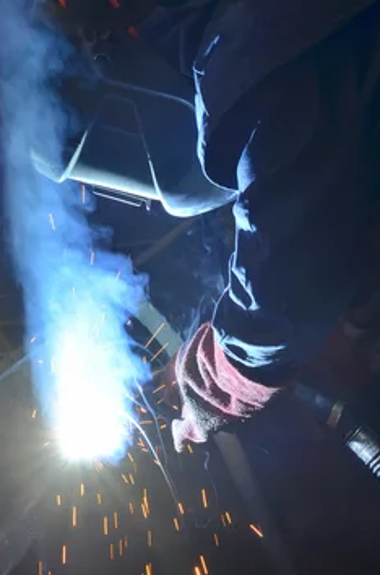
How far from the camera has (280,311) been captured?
4.92 ft

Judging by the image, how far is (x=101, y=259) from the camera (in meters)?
2.55

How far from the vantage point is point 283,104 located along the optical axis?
1391mm

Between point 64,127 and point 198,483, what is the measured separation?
4.98 feet

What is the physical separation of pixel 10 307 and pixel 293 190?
1228mm

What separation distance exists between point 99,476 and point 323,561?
3.92 ft

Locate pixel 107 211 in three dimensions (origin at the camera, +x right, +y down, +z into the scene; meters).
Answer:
(-0.26, -0.24, 2.62)

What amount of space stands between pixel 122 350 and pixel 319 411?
535mm

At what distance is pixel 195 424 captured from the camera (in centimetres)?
186

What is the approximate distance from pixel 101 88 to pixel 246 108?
15.5 inches

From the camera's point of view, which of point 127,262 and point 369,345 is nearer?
point 369,345

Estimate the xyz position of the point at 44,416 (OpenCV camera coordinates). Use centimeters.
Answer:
(-36, 32, 202)

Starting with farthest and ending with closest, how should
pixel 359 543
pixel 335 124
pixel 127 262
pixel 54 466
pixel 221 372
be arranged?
pixel 359 543 → pixel 127 262 → pixel 54 466 → pixel 221 372 → pixel 335 124

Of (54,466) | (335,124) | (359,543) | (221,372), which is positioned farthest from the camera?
(359,543)

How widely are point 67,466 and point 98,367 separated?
27 centimetres

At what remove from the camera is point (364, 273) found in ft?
5.02

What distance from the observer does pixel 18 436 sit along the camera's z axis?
1905 mm

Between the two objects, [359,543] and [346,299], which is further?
[359,543]

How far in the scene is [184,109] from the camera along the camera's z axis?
1.67 metres

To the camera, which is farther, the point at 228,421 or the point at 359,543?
the point at 359,543

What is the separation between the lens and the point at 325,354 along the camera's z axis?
9.77ft

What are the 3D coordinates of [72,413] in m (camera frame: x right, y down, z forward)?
(-0.30, 0.32, 2.11)

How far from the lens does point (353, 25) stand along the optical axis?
142cm
